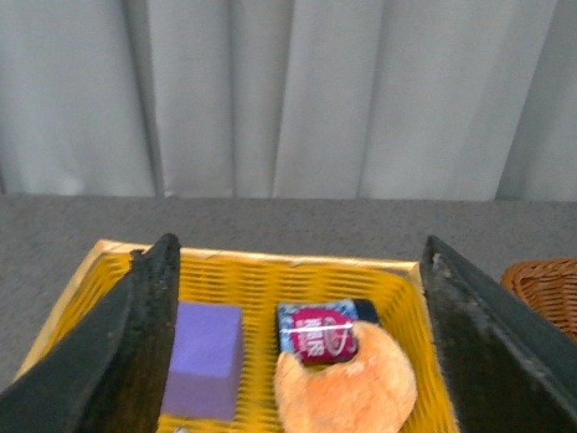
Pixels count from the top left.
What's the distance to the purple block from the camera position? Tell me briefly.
32.0 cm, roughly.
